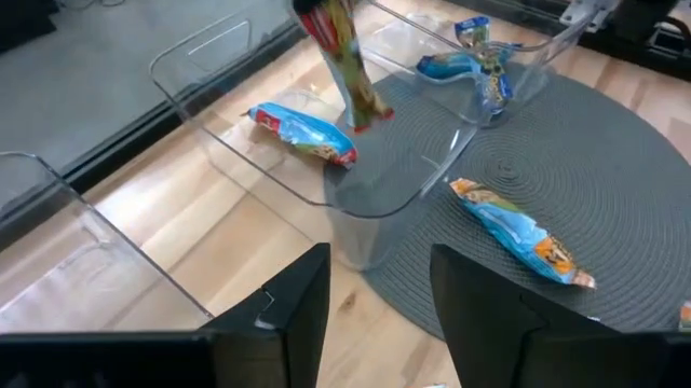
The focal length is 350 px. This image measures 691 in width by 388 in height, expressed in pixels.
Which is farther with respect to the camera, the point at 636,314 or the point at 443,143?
the point at 443,143

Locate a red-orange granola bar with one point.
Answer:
(346, 59)

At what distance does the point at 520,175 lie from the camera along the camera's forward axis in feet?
1.17

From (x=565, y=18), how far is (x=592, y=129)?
0.21 meters

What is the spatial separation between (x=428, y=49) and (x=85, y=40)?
2.43 metres

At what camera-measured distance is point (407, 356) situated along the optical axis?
26.1 centimetres

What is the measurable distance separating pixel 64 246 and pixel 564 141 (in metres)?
0.51

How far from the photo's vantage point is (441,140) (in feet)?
1.26

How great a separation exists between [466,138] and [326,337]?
25.5cm

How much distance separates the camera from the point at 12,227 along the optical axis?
31.4 cm

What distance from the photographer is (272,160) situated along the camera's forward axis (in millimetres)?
370

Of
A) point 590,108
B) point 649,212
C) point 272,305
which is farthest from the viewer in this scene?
point 590,108

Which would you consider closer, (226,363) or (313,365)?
(226,363)

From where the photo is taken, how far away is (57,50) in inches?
79.22

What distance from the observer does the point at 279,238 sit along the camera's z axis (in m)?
0.32

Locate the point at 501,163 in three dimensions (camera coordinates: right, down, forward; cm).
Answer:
(16.0, -3.6, 36.4)

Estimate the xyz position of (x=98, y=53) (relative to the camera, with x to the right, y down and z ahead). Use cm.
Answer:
(-144.0, -83.5, 199.6)

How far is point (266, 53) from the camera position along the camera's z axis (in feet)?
1.52
